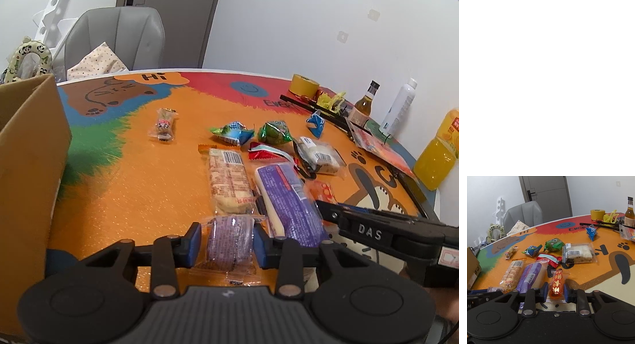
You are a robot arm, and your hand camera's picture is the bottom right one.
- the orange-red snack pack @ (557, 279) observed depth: 13.7 centimeters.
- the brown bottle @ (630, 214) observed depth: 26.4 centimeters.
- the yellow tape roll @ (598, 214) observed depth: 39.9 centimeters.
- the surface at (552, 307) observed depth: 14.6 centimeters.
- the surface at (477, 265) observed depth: 26.0 centimeters.
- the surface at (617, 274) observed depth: 16.0 centimeters.
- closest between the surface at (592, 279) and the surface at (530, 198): The surface at (592, 279).
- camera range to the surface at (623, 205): 54.4 centimeters.
